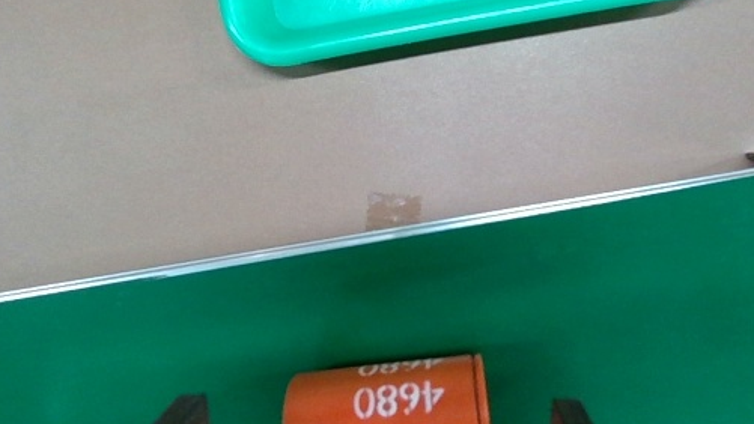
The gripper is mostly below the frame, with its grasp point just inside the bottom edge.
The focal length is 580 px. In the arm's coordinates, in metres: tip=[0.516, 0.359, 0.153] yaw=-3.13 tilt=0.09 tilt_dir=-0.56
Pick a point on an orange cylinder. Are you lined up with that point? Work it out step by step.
Orange cylinder: pixel (389, 420)
Spot straight below the gripper: (412, 323)
Offset right in the image ≈ -0.006 m
Offset up in the image ≈ -0.028 m
Image right, in the arm's axes = (cos(yaw), sin(yaw)) = (cos(-3.13), sin(-3.13)) = (-1.000, -0.012)
Image up, in the arm's axes = (-sin(yaw), cos(yaw)) = (0.012, -1.000)
Move = offset right · image right + offset up · image up = -0.006 · (-1.000, -0.012) + (-0.028) · (0.012, -1.000) = (0.006, 0.028) m
New position = tip + move = (0.516, 0.359) + (0.006, 0.028) = (0.522, 0.387) m
Distance to move = √(0.006² + 0.028²) = 0.029 m
Lined up (within 0.02 m)? 0.029 ≥ 0.02, so no
